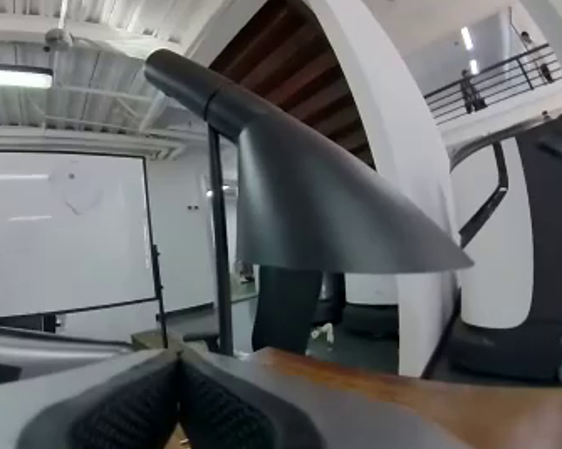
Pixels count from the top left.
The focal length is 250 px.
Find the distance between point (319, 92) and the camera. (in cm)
241
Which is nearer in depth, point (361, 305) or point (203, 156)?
point (361, 305)
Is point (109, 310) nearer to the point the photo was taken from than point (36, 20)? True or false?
False.
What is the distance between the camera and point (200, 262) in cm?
358
